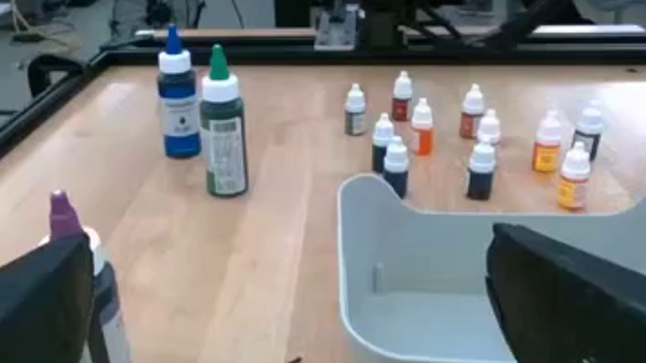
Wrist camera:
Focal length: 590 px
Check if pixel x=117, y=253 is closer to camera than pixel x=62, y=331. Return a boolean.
false
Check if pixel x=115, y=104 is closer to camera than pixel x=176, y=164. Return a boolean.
false
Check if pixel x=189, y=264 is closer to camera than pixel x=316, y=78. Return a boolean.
true
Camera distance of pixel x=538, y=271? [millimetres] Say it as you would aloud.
ninety-seven millimetres
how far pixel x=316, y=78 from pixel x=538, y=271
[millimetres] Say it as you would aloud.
five hundred eighty-seven millimetres
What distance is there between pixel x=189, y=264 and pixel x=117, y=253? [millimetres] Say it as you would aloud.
fifty-two millimetres
